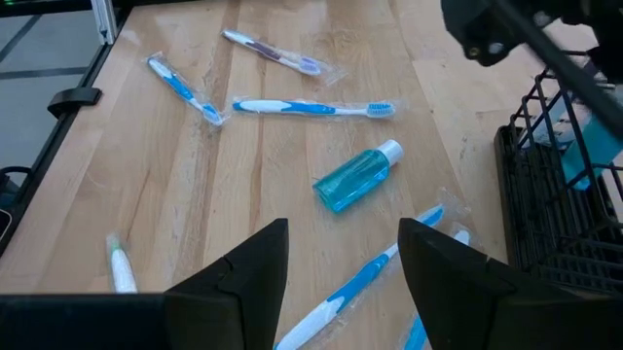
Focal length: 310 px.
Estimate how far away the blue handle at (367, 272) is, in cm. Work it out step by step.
Physical size ≈ 4.8 cm
Edges: (343, 296), (386, 255)
Size in pixels = √((386 - 343)² + (296 - 255)²) = 59 px
Distance = focal length × physical size / size in pixels = 310 × 4.8 / 59 = 25.2 cm
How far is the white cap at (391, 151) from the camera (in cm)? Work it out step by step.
Physical size ≈ 2.2 cm
Edges: (384, 142), (398, 160)
Size in pixels = √((398 - 384)² + (160 - 142)²) = 23 px
Distance = focal length × physical size / size in pixels = 310 × 2.2 / 23 = 29.7 cm
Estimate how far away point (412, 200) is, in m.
0.28
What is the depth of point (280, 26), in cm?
46.0
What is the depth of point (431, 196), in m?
0.29
